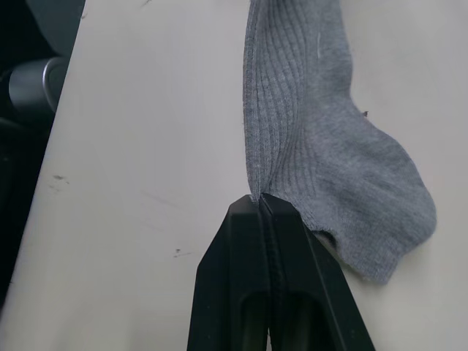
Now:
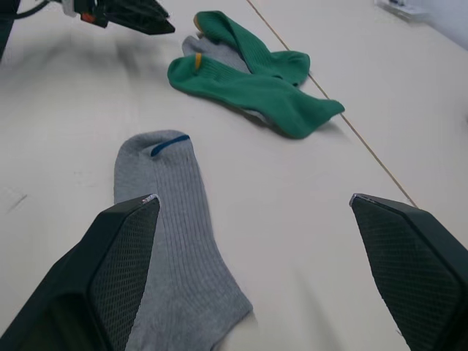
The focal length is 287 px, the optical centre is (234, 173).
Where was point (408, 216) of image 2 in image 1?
on the gripper
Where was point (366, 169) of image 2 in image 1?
out of view
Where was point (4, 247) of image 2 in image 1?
[141, 43]
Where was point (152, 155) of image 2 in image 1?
out of view
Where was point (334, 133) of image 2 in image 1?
out of view
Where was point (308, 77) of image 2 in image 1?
out of view
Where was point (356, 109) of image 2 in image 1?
out of view
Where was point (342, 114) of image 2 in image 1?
out of view
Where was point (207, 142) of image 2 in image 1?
out of view
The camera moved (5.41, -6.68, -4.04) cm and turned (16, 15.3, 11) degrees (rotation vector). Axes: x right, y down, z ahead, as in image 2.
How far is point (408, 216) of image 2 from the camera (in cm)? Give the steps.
Same point in image 1: it moves with the camera, so can't triangulate
Estimated depth ≈ 7.3 cm
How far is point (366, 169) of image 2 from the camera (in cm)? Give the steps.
Same point in image 1: out of view, so can't triangulate
Estimated depth ≈ 30.4 cm
